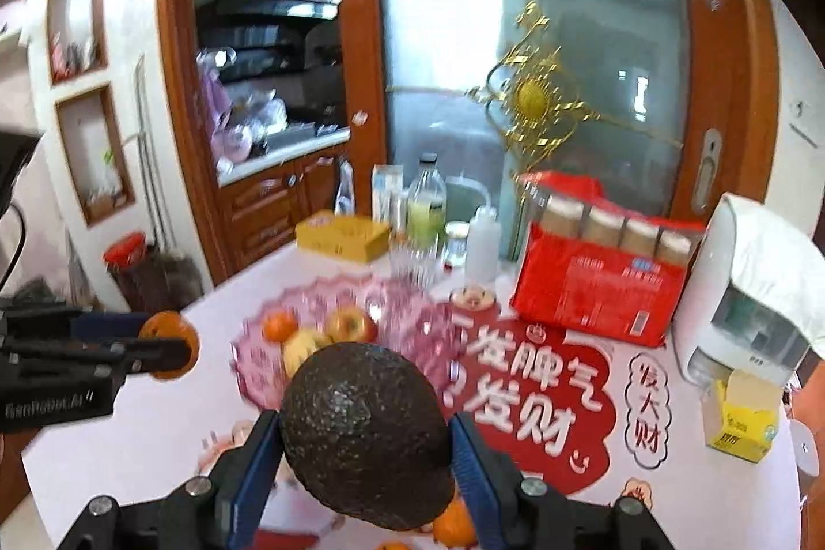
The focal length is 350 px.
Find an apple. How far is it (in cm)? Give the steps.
Position in the image: (346, 324)
Edges: (325, 323), (376, 324)
Size in the image = √((376 - 325)² + (324 - 323)²) = 51 px
Actual size ≈ 6.5 cm
Depth = focal length × actual size / size in the image = 350 × 6.5 / 51 = 44.6 cm
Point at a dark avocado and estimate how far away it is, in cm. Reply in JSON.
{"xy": [365, 433], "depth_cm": 10.0}
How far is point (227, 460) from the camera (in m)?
0.09
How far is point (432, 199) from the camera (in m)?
0.61
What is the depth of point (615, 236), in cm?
39.4
